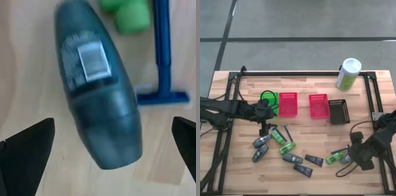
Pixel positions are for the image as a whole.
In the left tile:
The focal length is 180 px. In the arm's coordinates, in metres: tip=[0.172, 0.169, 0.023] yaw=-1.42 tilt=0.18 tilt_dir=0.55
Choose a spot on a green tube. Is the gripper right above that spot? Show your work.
Green tube: at (124, 12)
Where the gripper would land: (118, 127)
Offset right in the image ≈ 0.004 m
Offset up in the image ≈ 0.071 m
Image right, in the arm's axes = (cos(yaw), sin(yaw)) = (cos(-1.42), sin(-1.42)) = (0.150, -0.989)
Image up, in the arm's axes = (-sin(yaw), cos(yaw)) = (0.989, 0.150)
Move = offset right × image right + offset up × image up = 0.004 × (0.150, -0.989) + 0.071 × (0.989, 0.150) = (0.071, 0.007) m
Goal = tip + move = (0.172, 0.169) + (0.071, 0.007) = (0.243, 0.176) m
Distance to move = √(0.071² + 0.007²) = 0.071 m
Lined up (within 0.02 m)? 0.071 ≥ 0.02, so no
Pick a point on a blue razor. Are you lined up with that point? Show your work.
Blue razor: at (162, 54)
Where the gripper would land: (118, 127)
Offset right in the image ≈ 0.032 m
Offset up in the image ≈ 0.045 m
Image right, in the arm's axes = (cos(yaw), sin(yaw)) = (cos(-1.42), sin(-1.42)) = (0.150, -0.989)
Image up, in the arm's axes = (-sin(yaw), cos(yaw)) = (0.989, 0.150)
Move = offset right × image right + offset up × image up = 0.032 × (0.150, -0.989) + 0.045 × (0.989, 0.150) = (0.049, -0.025) m
Goal = tip + move = (0.172, 0.169) + (0.049, -0.025) = (0.221, 0.144) m
Distance to move = √(0.049² + (-0.025)²) = 0.055 m
Lined up (within 0.02 m)? 0.055 ≥ 0.02, so no
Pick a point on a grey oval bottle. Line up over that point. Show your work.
Grey oval bottle: at (97, 101)
Where the gripper would land: (118, 127)
Offset right in the image ≈ -0.011 m
Offset up in the image ≈ 0.018 m
Image right, in the arm's axes = (cos(yaw), sin(yaw)) = (cos(-1.42), sin(-1.42)) = (0.150, -0.989)
Image up, in the arm's axes = (-sin(yaw), cos(yaw)) = (0.989, 0.150)
Move = offset right × image right + offset up × image up = -0.011 × (0.150, -0.989) + 0.018 × (0.989, 0.150) = (0.016, 0.014) m
Goal = tip + move = (0.172, 0.169) + (0.016, 0.014) = (0.188, 0.183) m
Distance to move = √(0.016² + 0.014²) = 0.021 m
Lined up already (within 0.02 m)? 0.021 ≥ 0.02, so no
